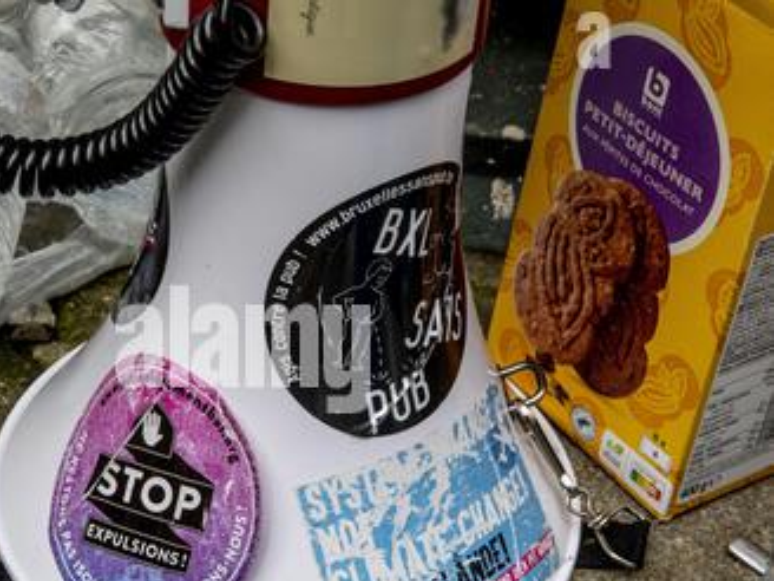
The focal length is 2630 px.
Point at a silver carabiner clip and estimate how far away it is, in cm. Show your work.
Pixel: (558, 457)
Edge pixels: (508, 367), (626, 568)
Size in pixels = √((626 - 508)² + (568 - 367)²) = 233 px
True size ≈ 8.5 cm
Depth = focal length × true size / size in pixels = 2630 × 8.5 / 233 = 95.9 cm
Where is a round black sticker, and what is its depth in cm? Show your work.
Pixel: (374, 305)
Edge pixels: (336, 428), (418, 171)
Size in pixels = √((418 - 336)² + (428 - 171)²) = 270 px
True size ≈ 9.0 cm
Depth = focal length × true size / size in pixels = 2630 × 9.0 / 270 = 87.7 cm
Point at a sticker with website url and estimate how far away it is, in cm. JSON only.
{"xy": [154, 499], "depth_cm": 89.3}
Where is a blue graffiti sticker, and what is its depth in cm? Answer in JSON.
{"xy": [430, 539], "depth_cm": 90.5}
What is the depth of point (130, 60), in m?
1.091
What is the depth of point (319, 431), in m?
0.886
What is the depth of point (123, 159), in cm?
83.7
